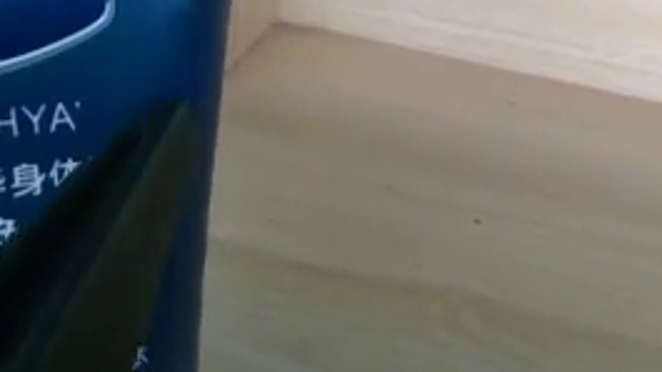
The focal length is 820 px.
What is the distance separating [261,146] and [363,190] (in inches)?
2.15

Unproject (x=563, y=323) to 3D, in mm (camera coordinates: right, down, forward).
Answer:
(86, 51, 294)

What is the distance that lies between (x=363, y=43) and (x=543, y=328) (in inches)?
8.99

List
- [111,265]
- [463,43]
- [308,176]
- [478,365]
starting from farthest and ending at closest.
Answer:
[463,43] → [308,176] → [478,365] → [111,265]

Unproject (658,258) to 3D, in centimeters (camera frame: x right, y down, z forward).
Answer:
(13.7, 3.1, 32.9)

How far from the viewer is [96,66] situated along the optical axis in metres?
0.122

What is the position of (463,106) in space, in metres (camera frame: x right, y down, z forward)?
(0.069, -0.041, 0.418)

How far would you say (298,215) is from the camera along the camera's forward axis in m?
0.333

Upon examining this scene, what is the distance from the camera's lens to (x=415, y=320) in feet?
0.953

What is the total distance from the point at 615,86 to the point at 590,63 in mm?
19

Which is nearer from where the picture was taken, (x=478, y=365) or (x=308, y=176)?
(x=478, y=365)

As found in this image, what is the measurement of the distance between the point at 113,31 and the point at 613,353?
0.225 m

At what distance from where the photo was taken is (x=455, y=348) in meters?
0.282

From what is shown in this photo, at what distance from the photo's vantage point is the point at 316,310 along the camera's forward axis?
290mm

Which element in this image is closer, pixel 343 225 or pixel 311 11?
pixel 343 225

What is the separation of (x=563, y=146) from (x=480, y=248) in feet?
0.324

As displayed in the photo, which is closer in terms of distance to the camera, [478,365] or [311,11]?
[478,365]

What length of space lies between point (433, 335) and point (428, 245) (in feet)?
0.156

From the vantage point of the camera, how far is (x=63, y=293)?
8.9 centimetres

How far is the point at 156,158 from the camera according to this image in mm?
108

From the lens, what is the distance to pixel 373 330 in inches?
11.23

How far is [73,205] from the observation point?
98mm

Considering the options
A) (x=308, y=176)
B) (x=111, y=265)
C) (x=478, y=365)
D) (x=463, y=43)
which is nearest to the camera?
(x=111, y=265)
